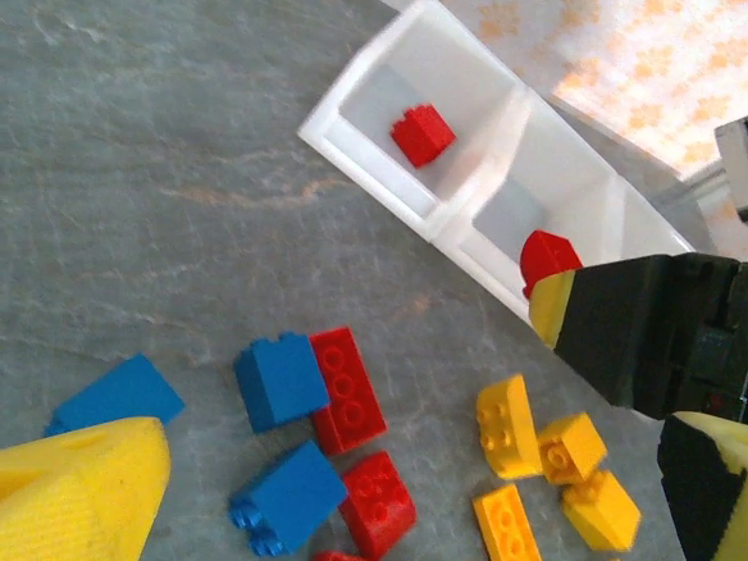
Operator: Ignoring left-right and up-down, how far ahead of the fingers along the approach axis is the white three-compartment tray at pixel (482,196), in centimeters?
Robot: 27.2
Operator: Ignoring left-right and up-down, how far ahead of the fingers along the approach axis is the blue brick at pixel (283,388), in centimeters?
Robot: 12.5
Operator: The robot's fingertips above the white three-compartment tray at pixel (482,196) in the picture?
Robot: no
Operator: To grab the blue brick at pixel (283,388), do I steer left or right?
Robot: left
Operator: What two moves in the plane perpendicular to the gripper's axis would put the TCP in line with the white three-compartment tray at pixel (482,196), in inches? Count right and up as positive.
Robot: [2.0, -1.8]
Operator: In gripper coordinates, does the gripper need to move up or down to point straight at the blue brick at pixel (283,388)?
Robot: down
